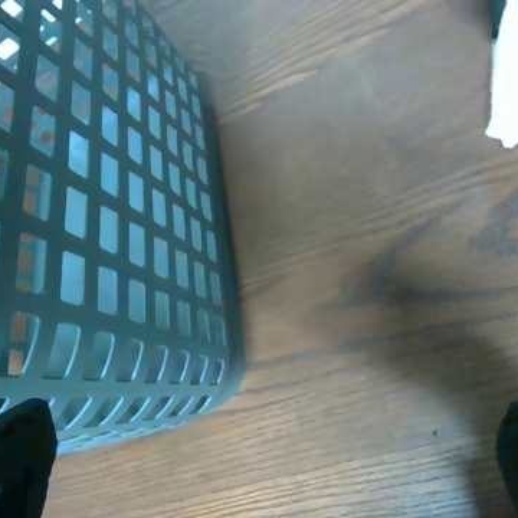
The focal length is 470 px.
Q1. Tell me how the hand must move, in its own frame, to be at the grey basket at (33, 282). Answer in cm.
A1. 10.2 centimetres left, 2.5 centimetres down, 10.4 centimetres forward

